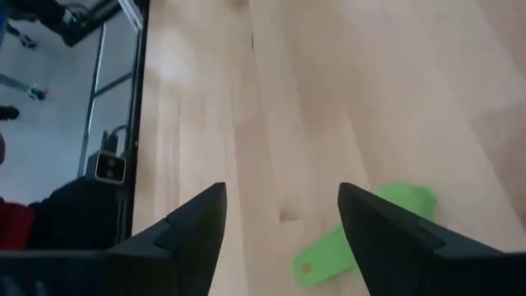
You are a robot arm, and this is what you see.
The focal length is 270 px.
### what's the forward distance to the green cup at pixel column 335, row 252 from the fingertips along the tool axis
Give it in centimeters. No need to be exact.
That'd be 9 centimeters.

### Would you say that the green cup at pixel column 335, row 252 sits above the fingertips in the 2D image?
No.

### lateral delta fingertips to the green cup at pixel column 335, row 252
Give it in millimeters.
Something like 56 millimeters to the right.

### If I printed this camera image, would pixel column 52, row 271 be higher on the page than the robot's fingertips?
No.

